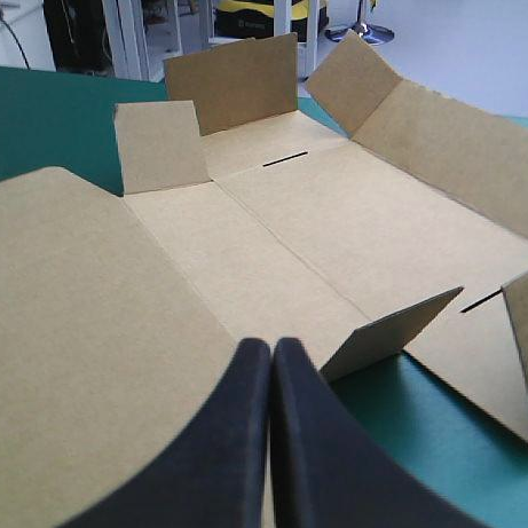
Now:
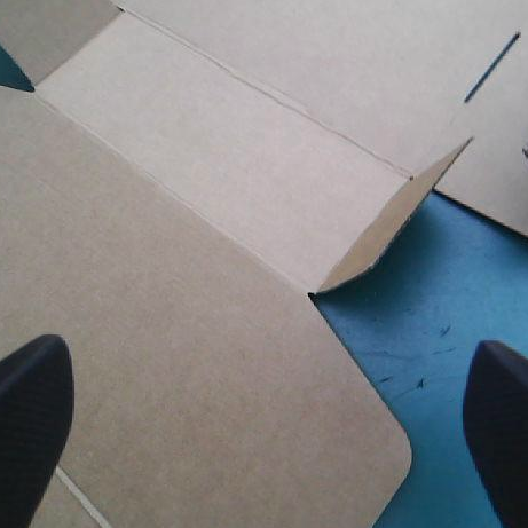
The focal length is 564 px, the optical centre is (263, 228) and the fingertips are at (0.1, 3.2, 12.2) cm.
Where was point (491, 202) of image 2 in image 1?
[466, 383]
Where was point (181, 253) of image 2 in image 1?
[183, 334]
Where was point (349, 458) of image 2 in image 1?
out of view
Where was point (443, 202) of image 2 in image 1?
[421, 373]
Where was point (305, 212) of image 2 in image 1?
[302, 339]
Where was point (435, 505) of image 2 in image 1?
out of view
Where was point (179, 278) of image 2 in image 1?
[171, 353]
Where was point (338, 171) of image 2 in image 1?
[340, 323]
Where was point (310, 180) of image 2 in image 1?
[315, 321]
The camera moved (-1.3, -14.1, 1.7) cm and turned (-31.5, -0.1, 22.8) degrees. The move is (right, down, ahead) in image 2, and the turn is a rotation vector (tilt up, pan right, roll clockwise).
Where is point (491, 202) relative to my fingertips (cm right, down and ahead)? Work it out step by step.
Same point in image 1: (466, 383)
Lens distortion: small
With the camera's turn undone = (466, 383) rotated by (31.5, 0.1, -22.8) degrees = (458, -24)
Parallax in y = -24 - 202 = -226 px
Pixels from centre = -24 - 228 = -252 px
Depth = (focal length * move down - pixels from centre * move ahead) / parallax = (564 * (-14.1) - (-252) * 1.7) / (-226) = (-7952.4 - (-428.4)) / (-226) = -7524 / (-226) = 33.3 cm
Right of the camera = (x - centre x) * depth / focal length = (491 - 263) * 33.3 / 564 = 13.5 cm
Down from the camera = (y - centre y) * depth / focal length = (202 - 228) * 33.3 / 564 = -1.5 cm
Offset = (right, down, depth) - fingertips = (13.5, -1.5, 33.3) - (0.1, 3.2, 12.2) = (13.4, -4.7, 21.1) cm
Between the fingers? no
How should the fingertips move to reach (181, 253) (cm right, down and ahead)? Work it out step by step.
Same point in image 1: (183, 334)
Lens distortion: small
With the camera's turn undone = (183, 334) rotated by (31.5, 0.1, -22.8) degrees = (166, 47)
Parallax in y = 47 - 253 = -206 px
Pixels from centre = 47 - 228 = -181 px
Depth = (focal length * move down - pixels from centre * move ahead) / parallax = (564 * (-14.1) - (-181) * 1.7) / (-206) = (-7952.4 - (-307.7)) / (-206) = -7644.7 / (-206) = 37.1 cm
Right of the camera = (x - centre x) * depth / focal length = (181 - 263) * 37.1 / 564 = -5.4 cm
Down from the camera = (y - centre y) * depth / focal length = (253 - 228) * 37.1 / 564 = 1.6 cm
Offset = (right, down, depth) - fingertips = (-5.4, 1.6, 37.1) - (0.1, 3.2, 12.2) = (-5.5, -1.6, 24.9) cm
Between the fingers? no
